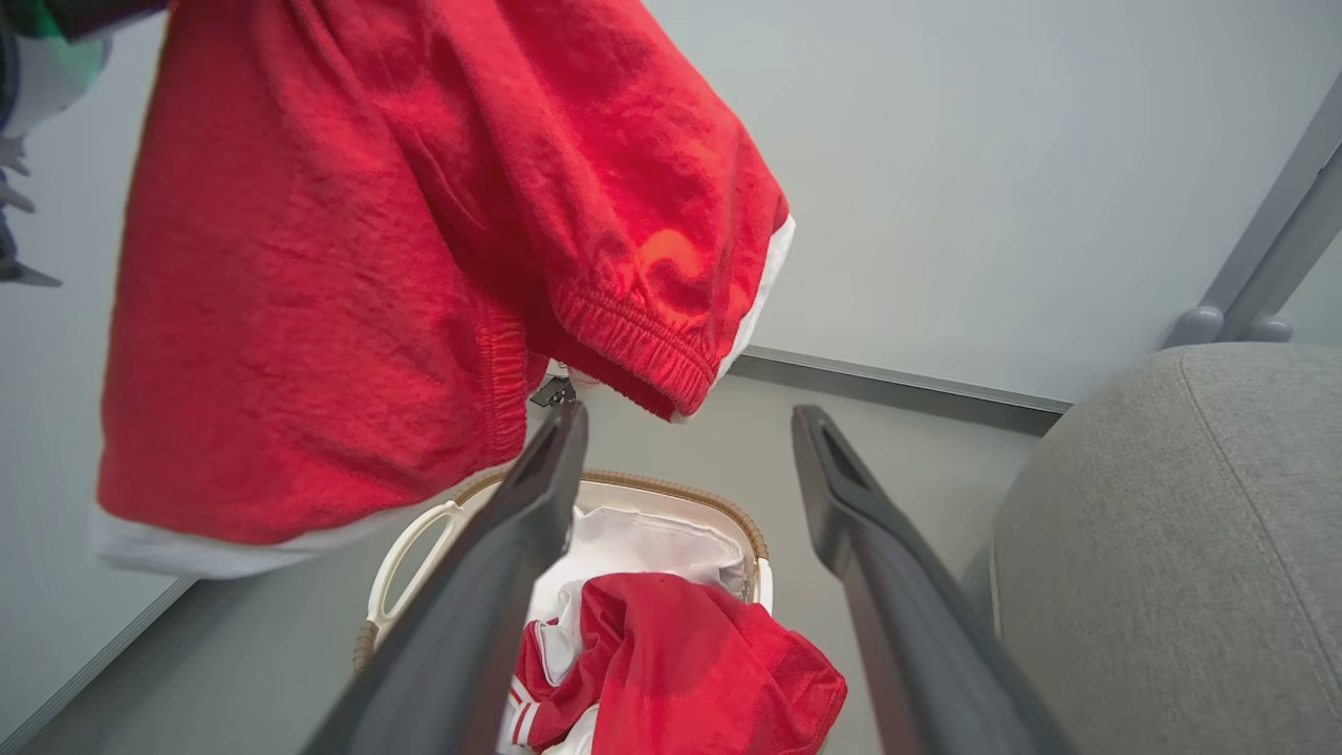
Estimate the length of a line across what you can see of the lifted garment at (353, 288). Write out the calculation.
Actual span ≈ 18.3 cm
Edge pixels: (117, 288), (769, 288)
Span in pixels = 769 − 117 = 652 px
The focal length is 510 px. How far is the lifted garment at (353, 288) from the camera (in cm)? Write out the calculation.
Distance from the camera = focal length × actual span / span in pixels = 510 × 18.3 / 652 = 14.3 cm
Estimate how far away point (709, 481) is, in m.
0.66
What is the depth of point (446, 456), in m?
0.16
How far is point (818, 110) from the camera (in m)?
0.54
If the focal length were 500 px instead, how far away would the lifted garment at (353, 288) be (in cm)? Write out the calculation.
Distance from the camera = focal length × actual span / span in pixels = 500 × 18.3 / 652 = 14.0 cm
